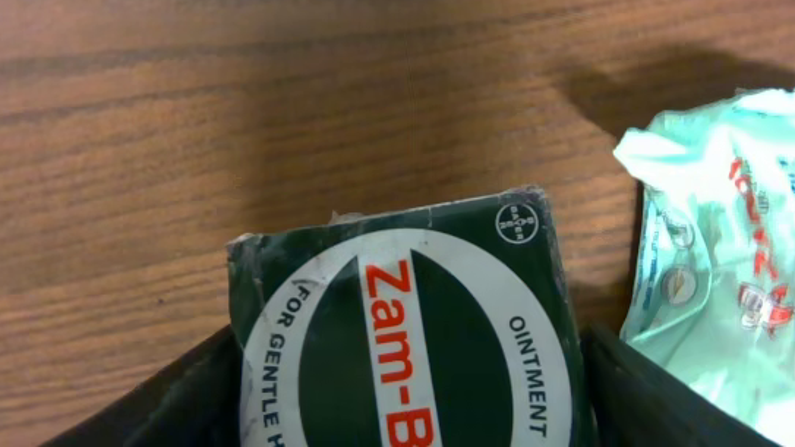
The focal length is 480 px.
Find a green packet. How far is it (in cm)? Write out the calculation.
Location: (406, 329)
Opposite edges: (238, 342), (571, 315)
Size in the image = sqrt((571 - 238)^2 + (342 - 315)^2) = 334 px
Physical size: about 5.5 cm
Depth = focal length * physical size / size in the image = 480 * 5.5 / 334 = 7.9 cm
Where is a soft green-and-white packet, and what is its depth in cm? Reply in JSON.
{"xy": [750, 167], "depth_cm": 11.5}
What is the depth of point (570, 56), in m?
0.153
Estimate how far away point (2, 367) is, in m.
0.161
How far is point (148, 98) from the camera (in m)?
0.160
